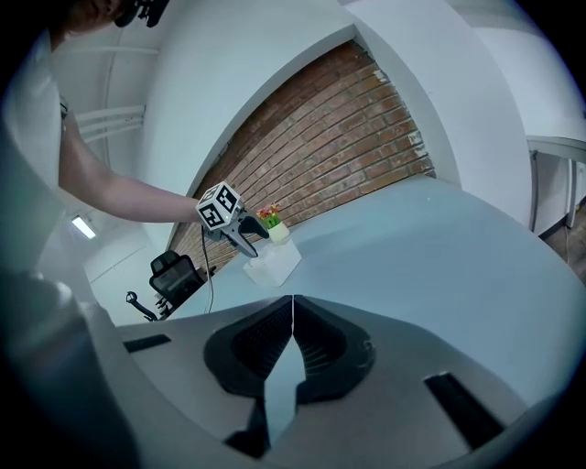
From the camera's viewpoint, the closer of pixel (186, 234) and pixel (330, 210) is pixel (330, 210).
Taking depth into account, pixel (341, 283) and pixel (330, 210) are 51.9 cm apart.
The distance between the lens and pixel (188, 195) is 103.7 cm.
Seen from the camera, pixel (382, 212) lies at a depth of 36.6 cm.
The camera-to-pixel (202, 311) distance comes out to 41.7 cm.
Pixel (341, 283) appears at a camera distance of 23.0 cm.
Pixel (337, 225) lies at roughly 47.0 cm from the camera.
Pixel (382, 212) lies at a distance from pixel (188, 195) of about 140.1 cm.
